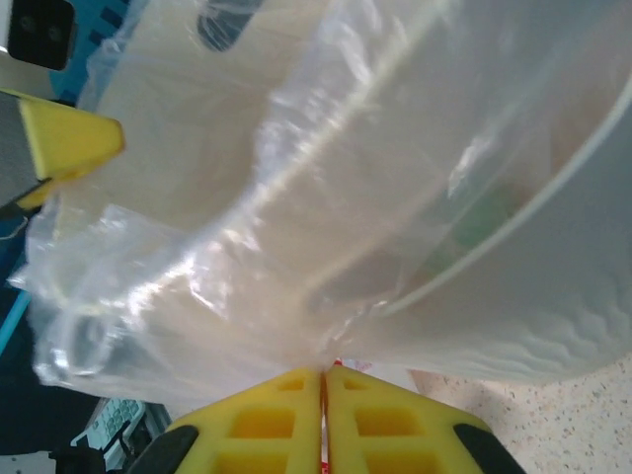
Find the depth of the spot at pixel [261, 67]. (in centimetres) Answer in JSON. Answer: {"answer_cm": 27.1}
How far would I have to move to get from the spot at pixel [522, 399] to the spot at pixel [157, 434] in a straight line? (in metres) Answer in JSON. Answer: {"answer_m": 0.511}
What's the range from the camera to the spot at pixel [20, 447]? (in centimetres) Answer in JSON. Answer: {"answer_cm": 72.3}
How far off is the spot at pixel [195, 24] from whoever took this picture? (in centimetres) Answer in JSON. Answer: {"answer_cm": 25.1}
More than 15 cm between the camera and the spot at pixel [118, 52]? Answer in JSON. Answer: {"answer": true}
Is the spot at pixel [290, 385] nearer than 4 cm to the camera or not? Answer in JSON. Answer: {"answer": false}
